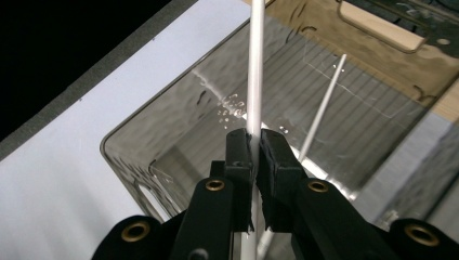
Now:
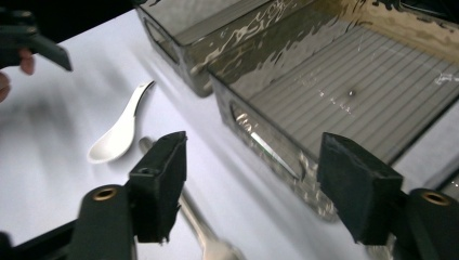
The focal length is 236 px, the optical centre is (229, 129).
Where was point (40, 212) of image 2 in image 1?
out of view
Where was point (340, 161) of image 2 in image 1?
on the gripper
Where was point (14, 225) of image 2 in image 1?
out of view
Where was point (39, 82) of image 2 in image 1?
out of view
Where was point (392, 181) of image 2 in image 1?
on the gripper
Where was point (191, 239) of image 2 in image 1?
out of view
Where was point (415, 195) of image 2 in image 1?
on the gripper
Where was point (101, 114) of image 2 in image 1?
out of view
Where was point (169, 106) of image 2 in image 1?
out of view
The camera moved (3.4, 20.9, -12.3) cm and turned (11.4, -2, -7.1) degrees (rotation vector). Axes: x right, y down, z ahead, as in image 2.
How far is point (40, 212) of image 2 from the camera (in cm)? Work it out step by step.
Same point in image 1: out of view, so can't triangulate
Depth ~ 23.3 cm
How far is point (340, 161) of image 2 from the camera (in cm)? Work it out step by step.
Same point in image 1: it moves with the camera, so can't triangulate
Depth ~ 8.3 cm
